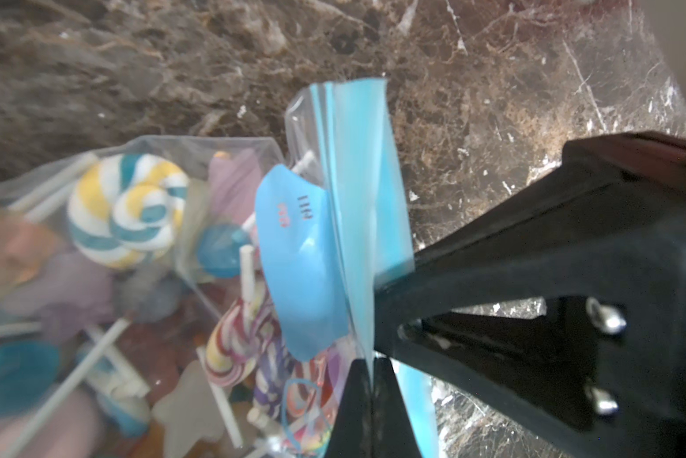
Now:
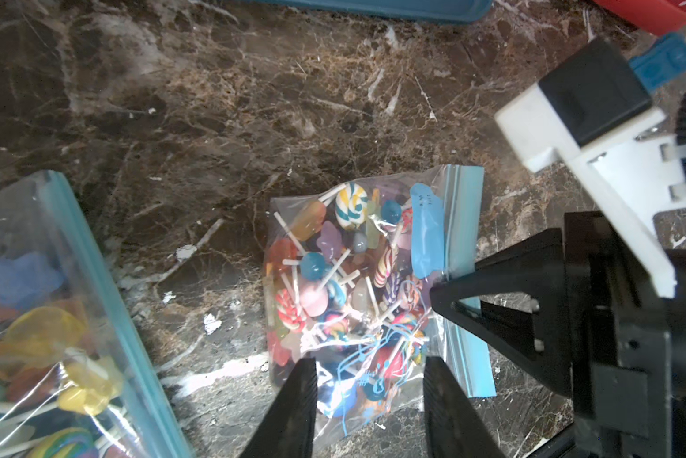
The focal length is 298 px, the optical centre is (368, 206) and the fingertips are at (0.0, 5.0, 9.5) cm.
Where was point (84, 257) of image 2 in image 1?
out of view
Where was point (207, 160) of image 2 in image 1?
[67, 73]
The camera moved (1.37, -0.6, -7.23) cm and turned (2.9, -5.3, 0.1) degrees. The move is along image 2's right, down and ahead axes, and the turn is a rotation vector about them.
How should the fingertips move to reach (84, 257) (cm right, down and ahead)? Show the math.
Match in image 1: out of view, so can't triangulate
Depth by eye ≈ 13.3 cm
Right of the camera ≈ -12.8 cm
Down from the camera ≈ 2.1 cm
Offset = (right, down, depth) - fingertips = (-12.8, 2.1, 13.3) - (0.0, 5.0, 9.5) = (-12.8, -2.9, 3.8) cm
Is that point where the fingertips would close? no
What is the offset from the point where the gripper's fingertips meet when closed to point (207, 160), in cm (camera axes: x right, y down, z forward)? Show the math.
Match in image 1: (67, 73)
Lens distortion: small
With the camera's turn undone = (67, 73) rotated by (-2.9, 5.3, -0.1) degrees = (123, 101)
Parallax in x = 123 - 207 = -84 px
Pixels from centre = 123 - 368 = -245 px
Depth = (focal length * move right - pixels from centre * move ahead) / parallax = (298 * 1.37 - (-245) * (-7.23)) / (-84) = (408.26 - 1771.35) / (-84) = -1363.09 / (-84) = 16.2 cm
Right of the camera = (x - centre x) * depth / focal length = (207 - 368) * 16.2 / 298 = -8.8 cm
Down from the camera = (y - centre y) * depth / focal length = (160 - 206) * 16.2 / 298 = -2.5 cm
Offset = (right, down, depth) - fingertips = (-8.8, -2.5, 16.2) - (0.0, 5.0, 9.5) = (-8.8, -7.5, 6.7) cm
Is that point where the fingertips would close? no
